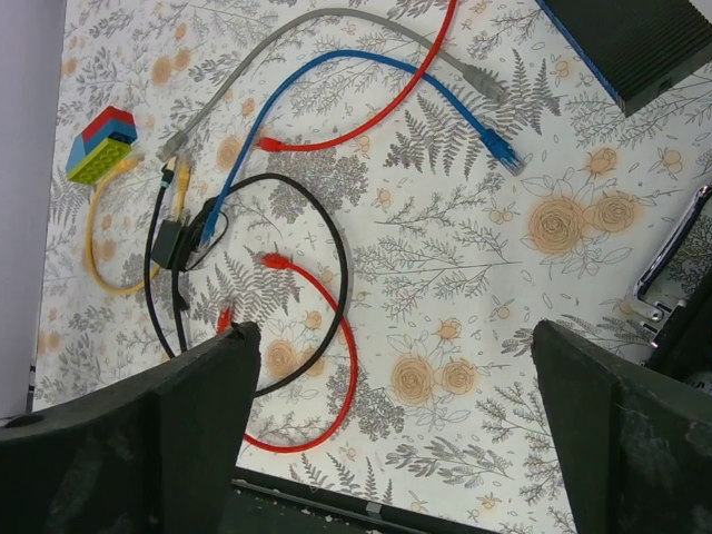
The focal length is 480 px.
Q: how far away is the surface at (418, 234) from the camera in this shot
Answer in mm. Reply in plain English.
A: Approximately 415 mm.
Q: how far away is the surface at (172, 283) from the camera in this shot
Answer in mm. Reply in plain English.
A: Approximately 561 mm.
Q: how far away is the surface at (22, 195) from the camera in this shot
Answer in mm. Reply in plain English.
A: Approximately 818 mm.
Q: how far away is the surface at (168, 495) from the camera in this shot
Answer in mm. Reply in plain English.
A: Approximately 94 mm.
Q: how far away is the surface at (325, 127) from the camera in this shot
Answer in mm. Reply in plain English.
A: Approximately 482 mm.
Q: how far away is the surface at (10, 90) from the camera in this shot
Answer in mm. Reply in plain English.
A: Approximately 804 mm.
Q: Estimate how far from the lens the surface at (126, 349) is. Answer in mm. Reply in plain English.
A: Somewhere near 625 mm.
